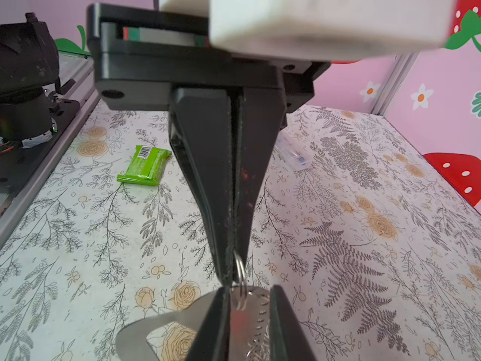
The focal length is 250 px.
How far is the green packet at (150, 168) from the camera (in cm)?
34.6
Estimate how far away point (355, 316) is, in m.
0.273
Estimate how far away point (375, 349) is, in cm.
25.2
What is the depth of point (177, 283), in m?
0.259
